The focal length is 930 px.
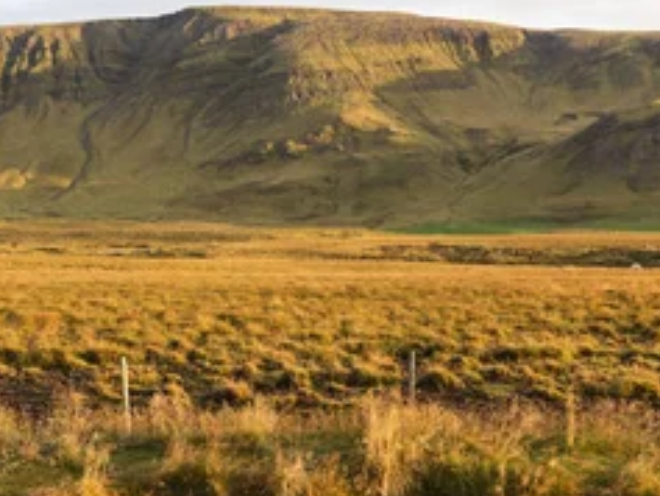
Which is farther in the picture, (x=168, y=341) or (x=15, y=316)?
(x=15, y=316)

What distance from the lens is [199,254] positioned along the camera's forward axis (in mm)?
73797

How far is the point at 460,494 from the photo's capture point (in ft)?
33.3

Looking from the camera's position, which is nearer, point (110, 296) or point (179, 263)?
point (110, 296)

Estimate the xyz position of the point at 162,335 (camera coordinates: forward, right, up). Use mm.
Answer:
(25107, -4620, -2433)

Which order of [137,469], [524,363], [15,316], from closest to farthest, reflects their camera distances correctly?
[137,469] → [524,363] → [15,316]

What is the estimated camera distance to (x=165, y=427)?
39.3ft

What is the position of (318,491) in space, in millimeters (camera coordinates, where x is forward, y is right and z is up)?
(9781, -148, -2535)

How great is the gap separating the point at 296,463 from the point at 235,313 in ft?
66.8

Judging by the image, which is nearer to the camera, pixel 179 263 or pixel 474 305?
pixel 474 305

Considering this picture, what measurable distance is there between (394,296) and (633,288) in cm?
1073

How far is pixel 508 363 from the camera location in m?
22.9

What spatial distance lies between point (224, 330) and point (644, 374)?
1102cm

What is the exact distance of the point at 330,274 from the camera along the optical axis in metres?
51.1

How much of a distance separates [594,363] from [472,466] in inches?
531

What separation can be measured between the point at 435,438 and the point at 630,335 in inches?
690

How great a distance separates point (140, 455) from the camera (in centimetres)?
1081

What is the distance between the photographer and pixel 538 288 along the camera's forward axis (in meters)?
40.5

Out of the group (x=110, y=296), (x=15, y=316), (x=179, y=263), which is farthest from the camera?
(x=179, y=263)

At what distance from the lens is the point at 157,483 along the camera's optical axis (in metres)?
9.83

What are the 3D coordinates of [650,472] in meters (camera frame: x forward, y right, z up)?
(10.57, 3.35, -2.39)

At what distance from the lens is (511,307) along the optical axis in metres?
33.1

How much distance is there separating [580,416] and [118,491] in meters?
8.83
